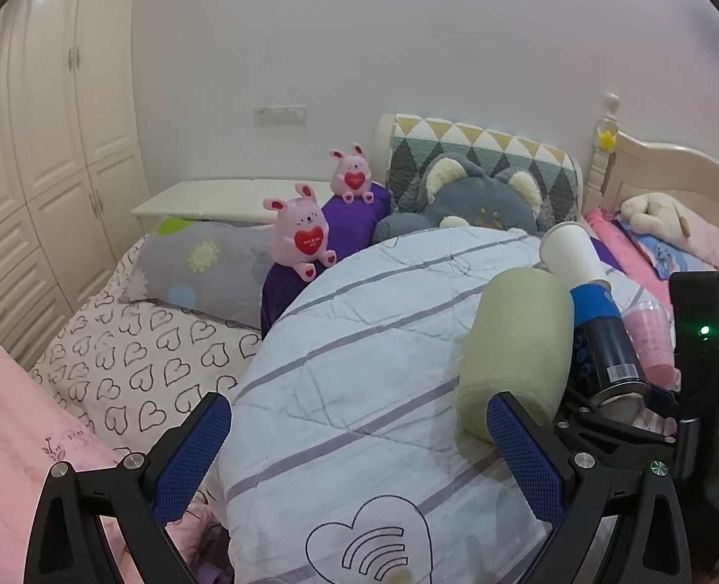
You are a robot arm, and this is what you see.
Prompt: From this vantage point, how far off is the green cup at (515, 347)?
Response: 15.0 centimetres.

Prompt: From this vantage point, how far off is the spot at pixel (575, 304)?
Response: 21.0 centimetres.

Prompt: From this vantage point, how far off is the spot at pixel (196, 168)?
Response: 131.8 centimetres.

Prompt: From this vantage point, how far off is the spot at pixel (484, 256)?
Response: 33.6 centimetres.

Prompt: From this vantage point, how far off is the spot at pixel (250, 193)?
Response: 115.0 centimetres.

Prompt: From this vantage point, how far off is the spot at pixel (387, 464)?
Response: 15.3 centimetres.

